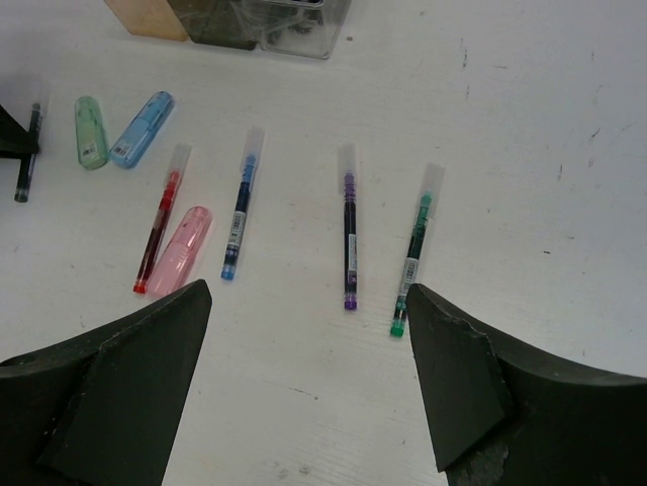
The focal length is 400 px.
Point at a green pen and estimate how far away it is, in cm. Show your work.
Location: (91, 136)
Opposite edges: (77, 134), (103, 131)
Apparent span = sqrt((103 - 77)^2 + (134 - 131)^2) = 26 px
Physical span ≈ 2.5 cm
Depth = focal length * physical span / apparent span = 400 * 2.5 / 26 = 38.5 cm
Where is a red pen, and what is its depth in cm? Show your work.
Location: (183, 151)
Opposite edges: (138, 293), (184, 145)
Apparent span = sqrt((184 - 138)^2 + (293 - 145)^2) = 155 px
Physical span ≈ 14.4 cm
Depth = focal length * physical span / apparent span = 400 * 14.4 / 155 = 37.2 cm
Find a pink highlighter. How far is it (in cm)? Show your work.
Location: (172, 270)
Opposite edges: (168, 246), (194, 259)
Apparent span = sqrt((194 - 168)^2 + (259 - 246)^2) = 29 px
Physical span ≈ 2.4 cm
Depth = focal length * physical span / apparent span = 400 * 2.4 / 29 = 33.1 cm
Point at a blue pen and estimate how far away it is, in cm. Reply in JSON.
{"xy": [257, 134], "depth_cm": 36.7}
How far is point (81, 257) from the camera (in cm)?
35.6
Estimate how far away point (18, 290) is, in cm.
35.6
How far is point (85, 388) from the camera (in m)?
0.07
